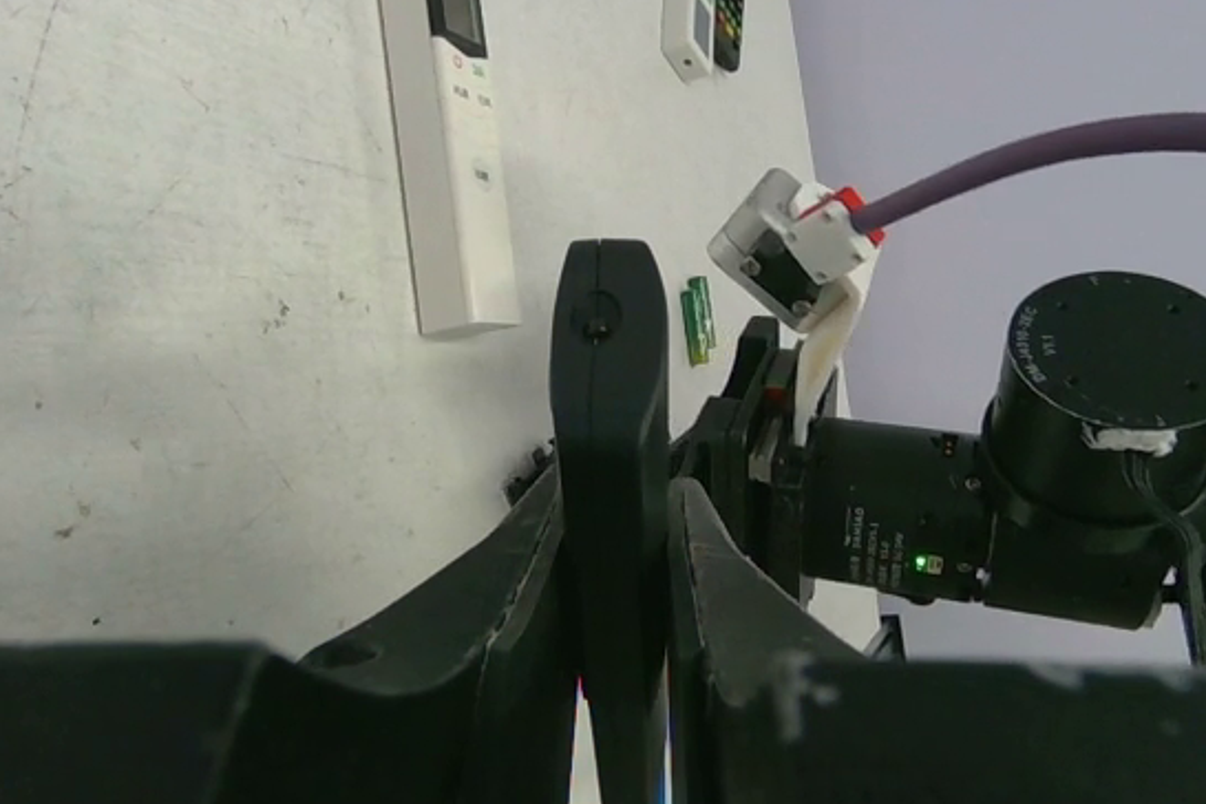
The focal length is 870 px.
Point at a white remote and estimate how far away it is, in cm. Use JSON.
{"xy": [429, 1], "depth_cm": 29.5}
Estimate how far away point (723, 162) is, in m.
0.599
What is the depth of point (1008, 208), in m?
0.764
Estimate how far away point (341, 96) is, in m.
0.283
